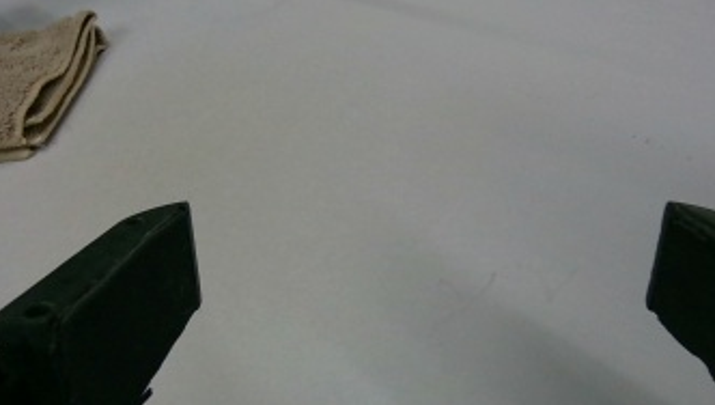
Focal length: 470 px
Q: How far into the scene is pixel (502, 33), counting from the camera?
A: Around 230 mm.
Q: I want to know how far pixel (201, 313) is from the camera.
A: 177 mm, roughly.
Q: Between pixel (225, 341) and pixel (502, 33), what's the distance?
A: Around 191 mm, point to point.
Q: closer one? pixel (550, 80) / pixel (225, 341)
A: Pixel (225, 341) is closer to the camera.
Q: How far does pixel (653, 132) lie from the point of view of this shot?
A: It's roughly 170 mm from the lens.
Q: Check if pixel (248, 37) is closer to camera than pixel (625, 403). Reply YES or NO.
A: NO.
